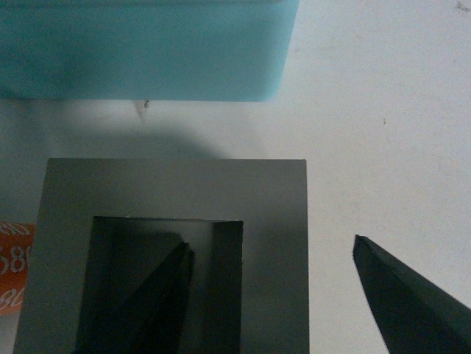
**Question:** if the hand moves 5 in straight ahead, does it still fall short of the box at x=169, y=62
Write 1 for yes and 0 for no.
**Answer:** 0

**Question:** Align with the box at x=169, y=62: left or right? Reply in plain English.
**Answer:** Left, as far as I can tell.

**Question:** From the hand camera, give the box at x=169, y=62's vertical offset from the gripper centerline. A rough figure will do. Reply in plain English.
**Answer:** Moving 2 in up aligns it.

